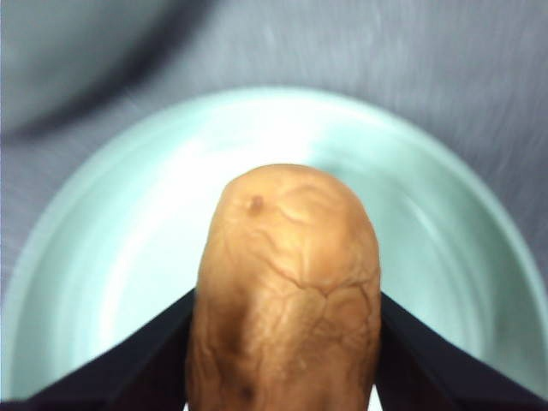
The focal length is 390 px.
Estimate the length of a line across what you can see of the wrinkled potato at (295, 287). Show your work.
Physical span: about 4.7 cm
Edges: (197, 287), (378, 287)
Apparent span = 378 - 197 = 181 px
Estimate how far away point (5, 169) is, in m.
0.202
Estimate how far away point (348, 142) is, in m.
0.161
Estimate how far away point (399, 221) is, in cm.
15.9
